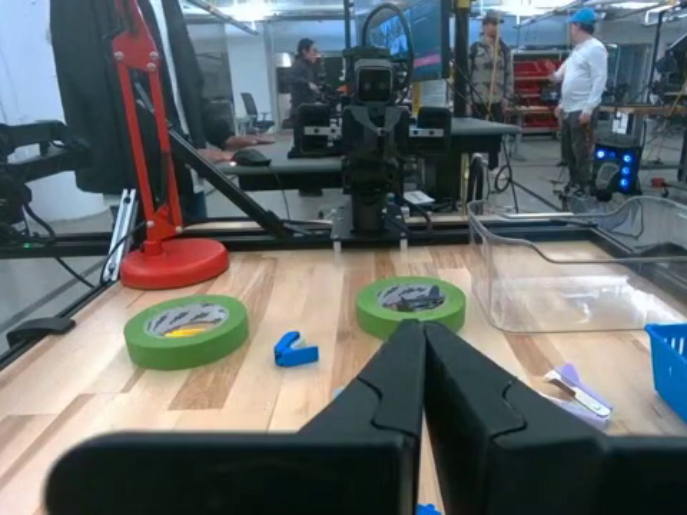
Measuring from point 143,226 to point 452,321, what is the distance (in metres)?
0.497

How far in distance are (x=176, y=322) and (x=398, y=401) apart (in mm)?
469

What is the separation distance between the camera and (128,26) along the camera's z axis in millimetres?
589

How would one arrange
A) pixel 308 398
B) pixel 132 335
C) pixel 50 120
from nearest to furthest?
pixel 308 398 → pixel 132 335 → pixel 50 120

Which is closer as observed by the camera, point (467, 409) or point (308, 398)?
point (467, 409)

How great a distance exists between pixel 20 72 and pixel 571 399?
445.1 centimetres

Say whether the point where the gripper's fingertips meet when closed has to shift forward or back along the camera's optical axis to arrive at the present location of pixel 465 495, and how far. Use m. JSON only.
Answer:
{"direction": "back", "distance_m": 0.039}

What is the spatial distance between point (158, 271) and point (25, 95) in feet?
12.920

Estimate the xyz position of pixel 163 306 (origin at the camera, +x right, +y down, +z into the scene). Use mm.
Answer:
(-199, 55, 533)

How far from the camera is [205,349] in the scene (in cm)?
45.6

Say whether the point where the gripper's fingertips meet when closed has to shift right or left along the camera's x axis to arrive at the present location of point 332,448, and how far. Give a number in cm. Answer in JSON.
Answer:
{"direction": "left", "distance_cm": 1.9}

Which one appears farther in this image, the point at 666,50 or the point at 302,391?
the point at 666,50

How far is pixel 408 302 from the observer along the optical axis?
505mm

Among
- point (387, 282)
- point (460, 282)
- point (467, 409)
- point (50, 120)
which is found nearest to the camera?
point (467, 409)

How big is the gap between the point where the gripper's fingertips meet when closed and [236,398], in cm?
33.2

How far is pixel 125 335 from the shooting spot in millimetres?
475

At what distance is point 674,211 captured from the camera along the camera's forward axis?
52.2 centimetres

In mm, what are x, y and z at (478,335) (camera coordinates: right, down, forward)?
(141, 81, 475)

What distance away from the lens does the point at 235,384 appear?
0.425 meters

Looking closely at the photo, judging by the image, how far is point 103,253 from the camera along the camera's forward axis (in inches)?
31.30

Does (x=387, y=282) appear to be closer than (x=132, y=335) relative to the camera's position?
No

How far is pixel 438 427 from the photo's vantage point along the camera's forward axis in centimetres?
8.3

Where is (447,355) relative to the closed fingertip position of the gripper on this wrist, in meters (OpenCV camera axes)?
(0.000, -0.002, -0.026)

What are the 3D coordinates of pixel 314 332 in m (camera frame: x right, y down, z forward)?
(-0.031, 0.081, 0.506)

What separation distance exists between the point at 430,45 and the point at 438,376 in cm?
108.6

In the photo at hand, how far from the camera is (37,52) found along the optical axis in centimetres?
365.2

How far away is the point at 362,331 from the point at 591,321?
241 millimetres
